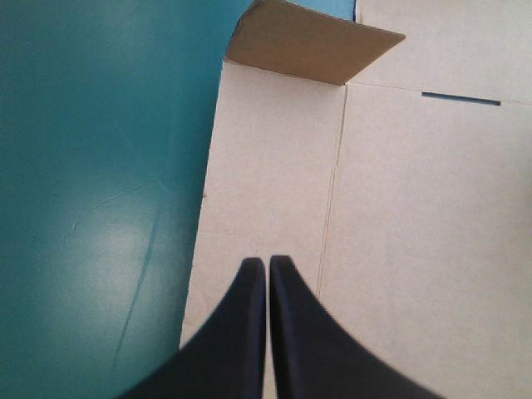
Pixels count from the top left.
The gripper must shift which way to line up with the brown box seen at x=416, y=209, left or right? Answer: Right.
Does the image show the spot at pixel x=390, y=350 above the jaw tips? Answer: No.
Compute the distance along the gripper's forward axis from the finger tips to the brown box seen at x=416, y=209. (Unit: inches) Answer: Approximately 7.2 in.
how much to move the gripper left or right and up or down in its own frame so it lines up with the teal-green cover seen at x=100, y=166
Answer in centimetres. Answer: Left: 13.1 cm and down: 3.8 cm.
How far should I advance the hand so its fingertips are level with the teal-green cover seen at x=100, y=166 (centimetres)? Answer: Approximately 21.8 cm.
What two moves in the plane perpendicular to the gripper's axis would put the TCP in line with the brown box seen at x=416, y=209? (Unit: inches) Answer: Right: 4.6 in and down: 2.4 in.
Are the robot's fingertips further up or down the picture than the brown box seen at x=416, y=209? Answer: Down.
